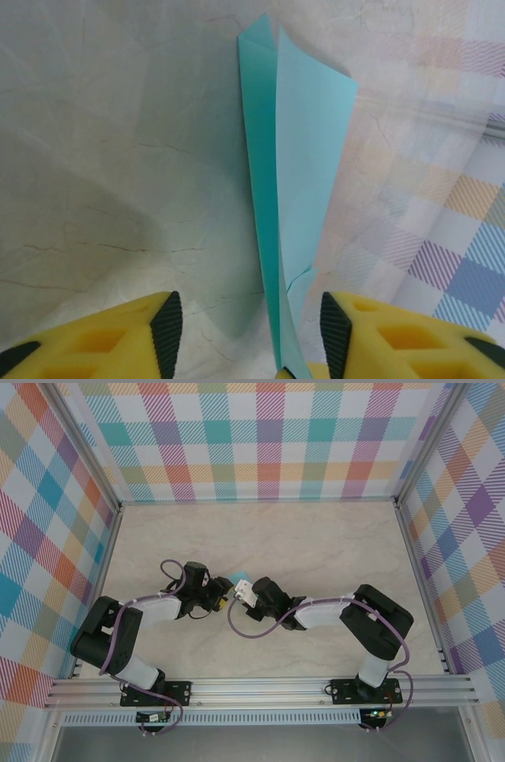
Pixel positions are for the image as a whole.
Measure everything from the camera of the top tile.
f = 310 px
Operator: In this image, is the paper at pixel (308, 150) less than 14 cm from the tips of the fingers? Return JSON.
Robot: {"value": true}
